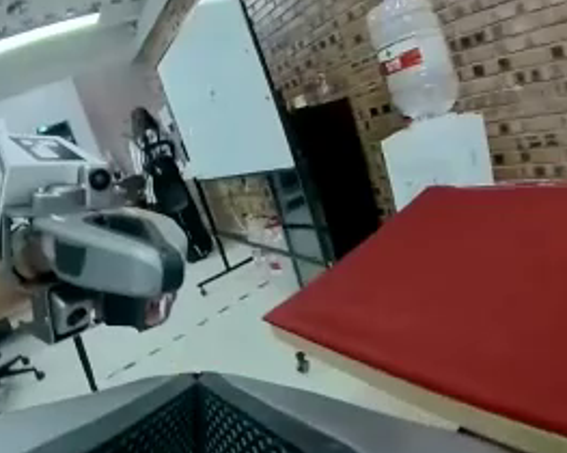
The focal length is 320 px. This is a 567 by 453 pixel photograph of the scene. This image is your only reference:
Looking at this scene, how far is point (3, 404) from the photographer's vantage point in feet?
5.095

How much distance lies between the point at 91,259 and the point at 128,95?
4.364 m

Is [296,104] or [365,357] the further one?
[296,104]

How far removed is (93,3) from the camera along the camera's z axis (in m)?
2.645

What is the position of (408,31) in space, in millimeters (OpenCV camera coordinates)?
(454, -656, 1033)

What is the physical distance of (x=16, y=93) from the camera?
2.679 m

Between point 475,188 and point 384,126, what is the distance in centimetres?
99.6

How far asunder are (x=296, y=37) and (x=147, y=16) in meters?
2.226

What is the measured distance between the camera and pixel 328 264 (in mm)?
1525

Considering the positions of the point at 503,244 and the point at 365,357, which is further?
the point at 503,244

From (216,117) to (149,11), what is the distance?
2.269 meters

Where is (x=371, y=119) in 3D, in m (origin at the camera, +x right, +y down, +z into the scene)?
(0.470, -0.546, 1.679)

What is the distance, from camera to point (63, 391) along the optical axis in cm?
165.4

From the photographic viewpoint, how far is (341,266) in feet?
1.991

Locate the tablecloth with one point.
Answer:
[548, 296]

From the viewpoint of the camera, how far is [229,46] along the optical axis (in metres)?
1.312

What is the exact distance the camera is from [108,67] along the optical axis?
3506mm

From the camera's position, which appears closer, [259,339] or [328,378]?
[328,378]
